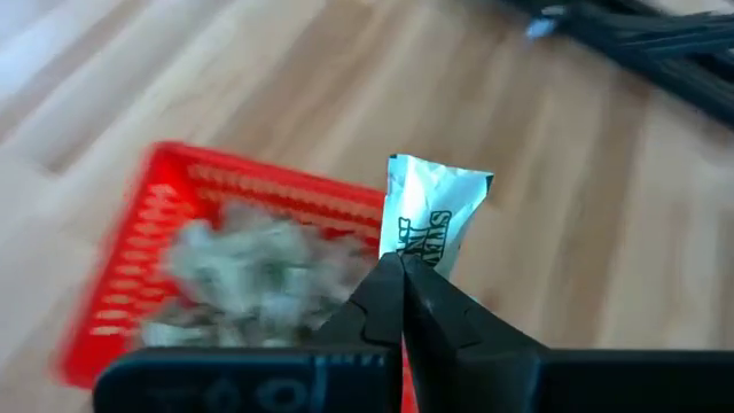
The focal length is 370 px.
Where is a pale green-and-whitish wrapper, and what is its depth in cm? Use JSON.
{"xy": [437, 193], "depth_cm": 10.7}
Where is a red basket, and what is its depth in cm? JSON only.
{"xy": [195, 177], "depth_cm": 20.1}
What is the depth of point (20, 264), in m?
0.209
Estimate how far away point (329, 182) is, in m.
0.203
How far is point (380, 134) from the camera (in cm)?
28.7
